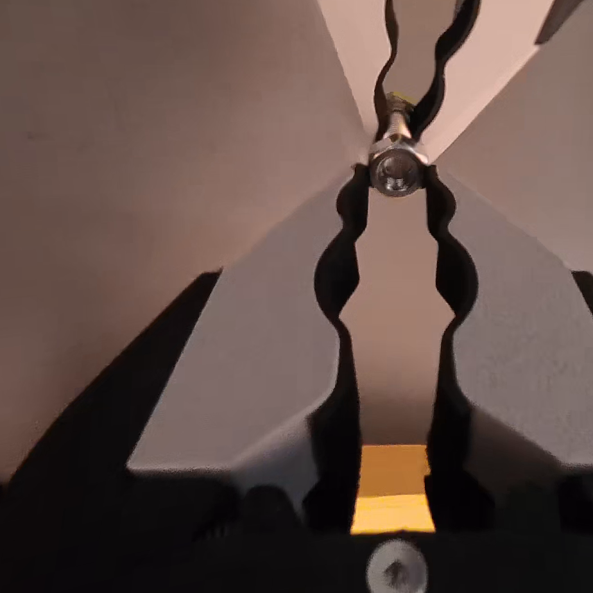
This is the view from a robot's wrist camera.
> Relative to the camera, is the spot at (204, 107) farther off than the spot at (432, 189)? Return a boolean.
true
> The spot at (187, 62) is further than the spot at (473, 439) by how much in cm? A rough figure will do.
21
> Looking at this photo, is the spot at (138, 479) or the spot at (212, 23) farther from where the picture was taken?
spot at (212, 23)
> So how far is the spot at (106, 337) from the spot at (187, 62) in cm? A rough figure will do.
15
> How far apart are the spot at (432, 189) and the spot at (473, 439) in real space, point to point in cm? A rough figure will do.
7
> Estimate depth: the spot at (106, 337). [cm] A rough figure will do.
29
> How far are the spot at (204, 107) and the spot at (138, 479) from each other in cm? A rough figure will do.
25
